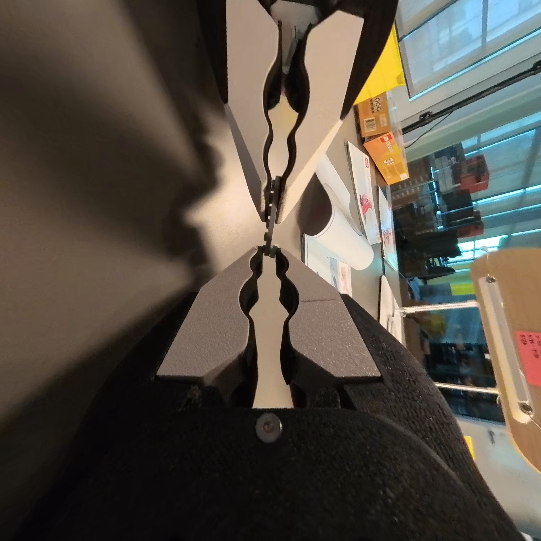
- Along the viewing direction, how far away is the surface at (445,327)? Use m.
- Estimated at 4.32 m.
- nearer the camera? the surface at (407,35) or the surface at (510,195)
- The surface at (407,35) is closest.
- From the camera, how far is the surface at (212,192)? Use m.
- 0.16 m or so.
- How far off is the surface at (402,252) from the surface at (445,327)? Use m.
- Around 1.84 m.
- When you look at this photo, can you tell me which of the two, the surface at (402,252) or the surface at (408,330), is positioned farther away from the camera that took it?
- Looks like the surface at (402,252).
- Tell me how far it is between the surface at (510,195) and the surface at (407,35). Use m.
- Approximately 3.81 m.
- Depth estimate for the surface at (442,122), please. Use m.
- Close to 2.80 m.
